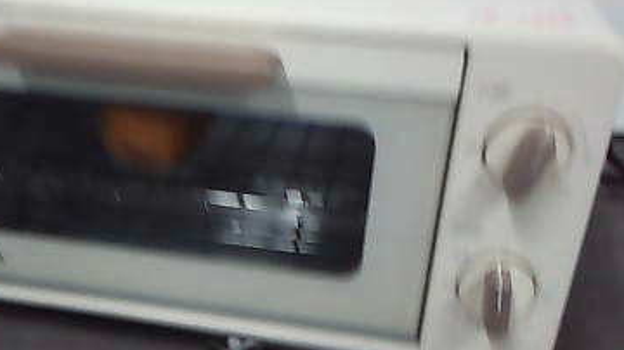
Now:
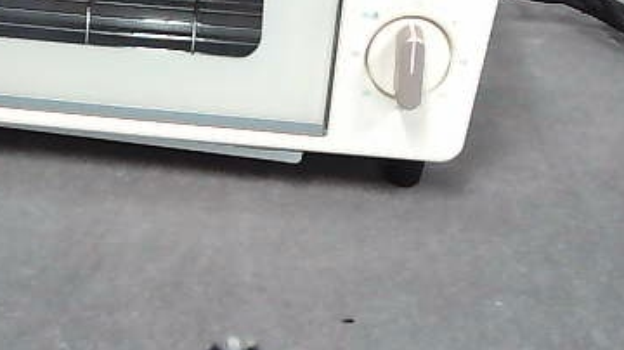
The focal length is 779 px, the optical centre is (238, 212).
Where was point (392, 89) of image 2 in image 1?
[481, 318]
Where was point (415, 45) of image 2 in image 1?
[502, 286]
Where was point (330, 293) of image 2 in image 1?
out of view
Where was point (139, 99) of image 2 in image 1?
[249, 305]
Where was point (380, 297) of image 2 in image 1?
out of view
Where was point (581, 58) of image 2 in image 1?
out of view
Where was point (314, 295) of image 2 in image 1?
out of view
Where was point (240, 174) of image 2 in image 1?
out of view
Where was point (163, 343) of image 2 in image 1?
out of view
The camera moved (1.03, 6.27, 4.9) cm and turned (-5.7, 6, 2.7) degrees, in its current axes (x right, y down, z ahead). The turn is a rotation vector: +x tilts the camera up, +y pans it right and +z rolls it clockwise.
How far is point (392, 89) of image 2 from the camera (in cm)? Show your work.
Match in image 1: (481, 318)
Lens distortion: small
With the camera's turn undone = (481, 318) rotated by (5.7, -6, -2.7) degrees = (395, 229)
Parallax in y = 229 - 89 = 140 px
Pixels from centre = 229 - 212 = 17 px
Depth = (focal length * move down - pixels from centre * move ahead) / parallax = (779 * 6.27 - 17 * 4.9) / 140 = (4884.33 - 83.3) / 140 = 4801.03 / 140 = 34.3 cm
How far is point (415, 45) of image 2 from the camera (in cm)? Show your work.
Match in image 1: (502, 286)
Lens distortion: small
With the camera's turn undone = (502, 286) rotated by (5.7, -6, -2.7) degrees = (414, 197)
Parallax in y = 197 - 45 = 152 px
Pixels from centre = 197 - 212 = -15 px
Depth = (focal length * move down - pixels from centre * move ahead) / parallax = (779 * 6.27 - (-15) * 4.9) / 152 = (4884.33 - (-73.5)) / 152 = 4957.83 / 152 = 32.6 cm
